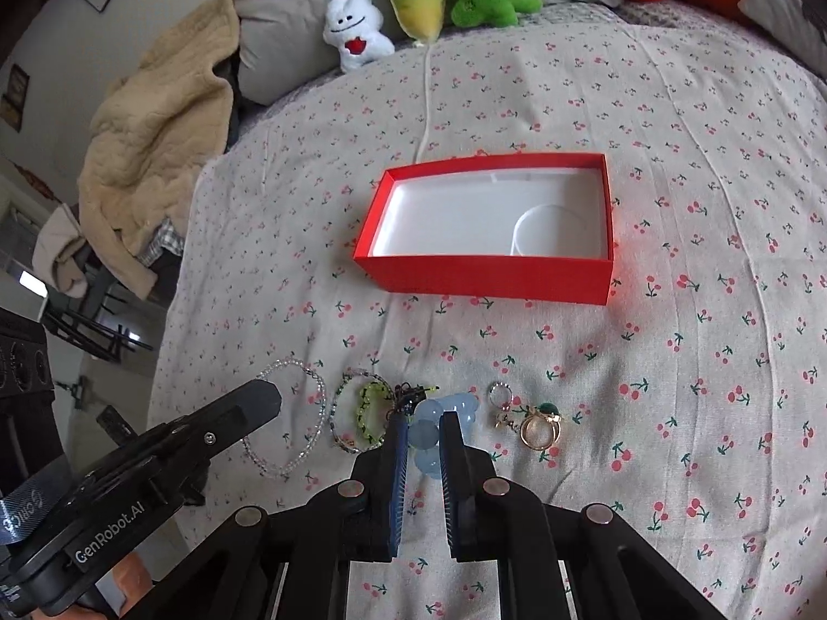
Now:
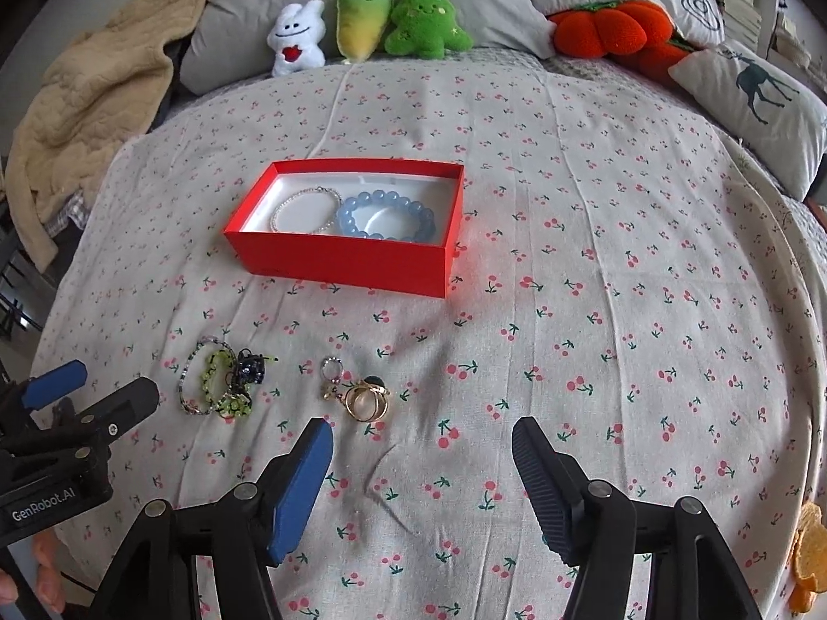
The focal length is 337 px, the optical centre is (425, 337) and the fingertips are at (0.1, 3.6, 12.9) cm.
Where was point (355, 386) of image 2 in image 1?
[526, 412]
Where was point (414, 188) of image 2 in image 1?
[554, 183]
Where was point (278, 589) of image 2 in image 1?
[452, 614]
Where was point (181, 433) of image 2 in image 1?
[338, 471]
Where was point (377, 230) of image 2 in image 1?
[527, 237]
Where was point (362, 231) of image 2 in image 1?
[511, 240]
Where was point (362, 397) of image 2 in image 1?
[534, 423]
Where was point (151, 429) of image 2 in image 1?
[304, 466]
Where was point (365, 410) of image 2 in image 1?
[538, 436]
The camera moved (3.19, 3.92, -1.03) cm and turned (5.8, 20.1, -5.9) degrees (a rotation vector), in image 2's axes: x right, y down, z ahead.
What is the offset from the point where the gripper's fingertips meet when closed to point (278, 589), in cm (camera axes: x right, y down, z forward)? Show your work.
Same point in image 1: (452, 614)
Lens distortion: too large to triangulate
Depth ≈ 14.3 cm
Right of the camera ≈ -8.7 cm
Down from the camera ≈ 14.9 cm
From the fingertips = (right, down, depth) - fingertips = (-8.7, 14.9, 14.3) - (0.1, 3.6, 12.9) = (-8.8, 11.3, 1.4) cm
Between the fingers? no
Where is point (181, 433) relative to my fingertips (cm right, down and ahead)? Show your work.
Same point in image 1: (338, 471)
Lens distortion: too large to triangulate
Depth ≈ 19.9 cm
Right of the camera ≈ -18.6 cm
Down from the camera ≈ 7.3 cm
From the fingertips = (right, down, depth) - fingertips = (-18.6, 7.3, 19.9) - (0.1, 3.6, 12.9) = (-18.7, 3.7, 7.0) cm
Between the fingers? no
